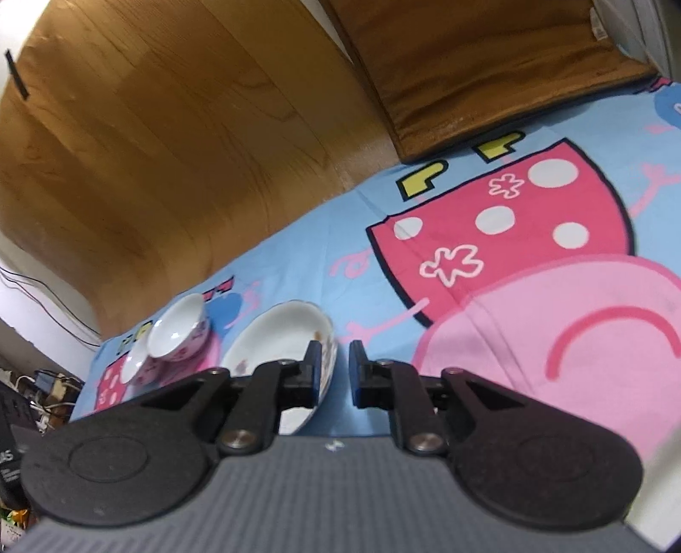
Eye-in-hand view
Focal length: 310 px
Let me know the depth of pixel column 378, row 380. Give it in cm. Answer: Maybe 9.7 cm.
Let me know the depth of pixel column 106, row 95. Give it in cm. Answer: Maybe 31.6 cm.
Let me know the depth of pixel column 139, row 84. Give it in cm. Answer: Maybe 31.7 cm.
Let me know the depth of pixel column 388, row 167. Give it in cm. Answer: Maybe 37.9 cm.
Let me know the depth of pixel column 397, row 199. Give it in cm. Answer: Maybe 29.7 cm.
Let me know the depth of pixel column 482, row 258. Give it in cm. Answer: Maybe 19.0 cm.
